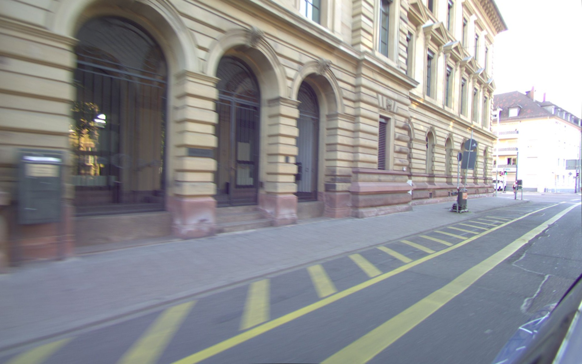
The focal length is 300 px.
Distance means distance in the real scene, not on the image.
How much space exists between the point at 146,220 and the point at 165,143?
1.79 m

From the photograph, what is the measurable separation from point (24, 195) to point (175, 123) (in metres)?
3.19

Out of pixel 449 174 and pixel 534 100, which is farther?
pixel 534 100

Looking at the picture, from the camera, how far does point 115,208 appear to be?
7.18 metres

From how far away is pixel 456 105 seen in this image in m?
21.6

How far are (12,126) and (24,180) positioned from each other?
90cm

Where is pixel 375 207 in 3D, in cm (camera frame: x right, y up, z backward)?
(339, -109, -1157)

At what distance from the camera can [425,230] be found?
31.2 ft

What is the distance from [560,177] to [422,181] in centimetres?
4363

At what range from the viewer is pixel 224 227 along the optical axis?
743 cm

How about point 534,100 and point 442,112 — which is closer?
point 442,112

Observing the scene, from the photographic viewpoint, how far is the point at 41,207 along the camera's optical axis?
14.9 feet

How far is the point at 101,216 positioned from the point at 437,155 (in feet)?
61.2

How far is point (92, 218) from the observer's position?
5.79 metres

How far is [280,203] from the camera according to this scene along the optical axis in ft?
28.2

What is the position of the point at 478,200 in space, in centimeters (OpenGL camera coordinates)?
(1363, -148, -2149)

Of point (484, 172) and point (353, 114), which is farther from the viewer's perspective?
point (484, 172)

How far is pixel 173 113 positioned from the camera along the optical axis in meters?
6.94

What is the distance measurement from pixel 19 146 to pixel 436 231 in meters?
10.1

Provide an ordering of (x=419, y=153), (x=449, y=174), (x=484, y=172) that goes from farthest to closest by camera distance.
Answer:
(x=484, y=172), (x=449, y=174), (x=419, y=153)

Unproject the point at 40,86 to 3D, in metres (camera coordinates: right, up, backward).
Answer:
(-3.95, 1.42, -4.82)

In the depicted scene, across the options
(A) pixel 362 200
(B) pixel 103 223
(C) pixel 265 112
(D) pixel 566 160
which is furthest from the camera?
(D) pixel 566 160

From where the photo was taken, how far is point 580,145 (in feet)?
175
